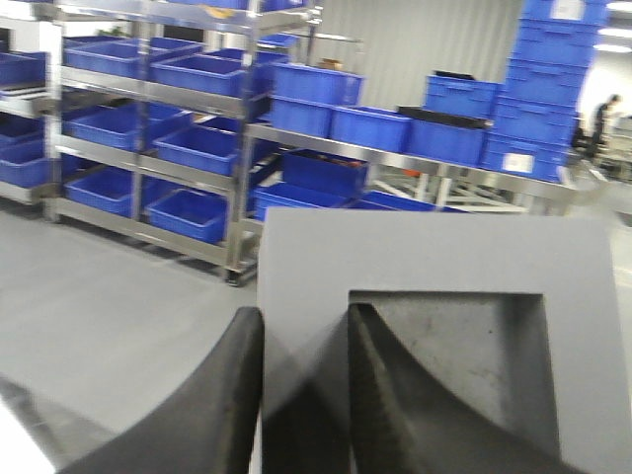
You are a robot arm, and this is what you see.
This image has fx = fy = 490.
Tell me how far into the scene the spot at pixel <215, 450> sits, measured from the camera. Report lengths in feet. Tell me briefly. Roughly 0.2 ft from the viewpoint.
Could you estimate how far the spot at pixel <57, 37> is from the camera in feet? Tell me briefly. 9.4 ft, roughly.
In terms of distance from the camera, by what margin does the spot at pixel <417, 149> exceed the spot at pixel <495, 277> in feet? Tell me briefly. 7.0 ft, approximately.
